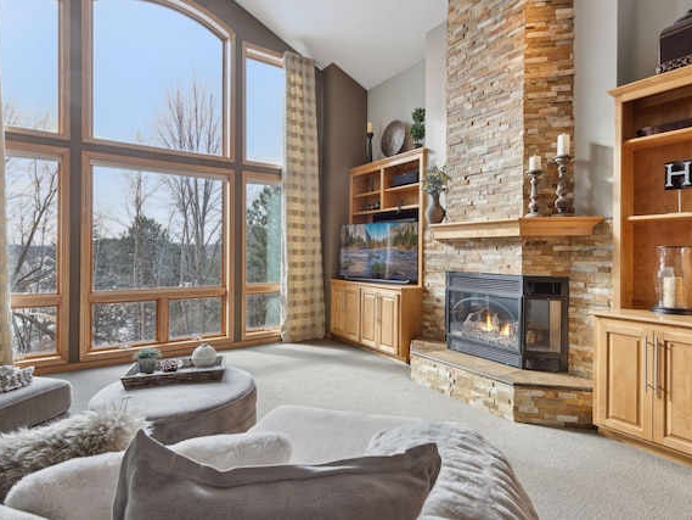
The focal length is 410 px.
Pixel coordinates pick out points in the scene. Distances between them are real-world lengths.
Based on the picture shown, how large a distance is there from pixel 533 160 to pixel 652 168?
787 mm

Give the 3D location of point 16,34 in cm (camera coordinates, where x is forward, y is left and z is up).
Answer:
(393, 315, 215)

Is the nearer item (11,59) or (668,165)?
(668,165)

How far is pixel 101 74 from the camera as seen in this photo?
4274 mm

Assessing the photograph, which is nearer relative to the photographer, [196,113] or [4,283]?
[4,283]

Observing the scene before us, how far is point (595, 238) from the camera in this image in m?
2.94

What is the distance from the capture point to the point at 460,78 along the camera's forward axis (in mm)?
3874

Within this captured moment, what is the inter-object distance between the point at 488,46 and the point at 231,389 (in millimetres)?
3468

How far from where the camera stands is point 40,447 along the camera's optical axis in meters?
0.88

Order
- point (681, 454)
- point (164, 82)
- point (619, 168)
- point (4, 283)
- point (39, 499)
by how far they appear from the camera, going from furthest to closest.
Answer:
point (164, 82) > point (4, 283) > point (619, 168) > point (681, 454) > point (39, 499)

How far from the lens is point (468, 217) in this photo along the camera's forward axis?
12.3 feet

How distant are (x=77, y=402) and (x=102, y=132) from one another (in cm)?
271

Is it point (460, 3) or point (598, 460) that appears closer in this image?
point (598, 460)

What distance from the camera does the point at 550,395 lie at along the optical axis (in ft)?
9.19

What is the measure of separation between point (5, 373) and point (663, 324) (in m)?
3.71

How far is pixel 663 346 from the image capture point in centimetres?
230

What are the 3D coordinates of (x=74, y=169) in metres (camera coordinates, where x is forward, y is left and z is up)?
(4.10, 2.71, 0.90)

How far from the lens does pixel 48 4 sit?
13.2 feet

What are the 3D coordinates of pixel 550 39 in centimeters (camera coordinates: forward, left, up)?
(318, -162, 174)

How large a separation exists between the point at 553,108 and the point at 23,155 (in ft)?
15.7

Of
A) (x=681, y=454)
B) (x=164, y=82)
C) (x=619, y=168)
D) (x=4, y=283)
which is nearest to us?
(x=681, y=454)

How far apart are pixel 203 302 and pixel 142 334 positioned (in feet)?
2.38

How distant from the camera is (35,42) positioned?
157 inches
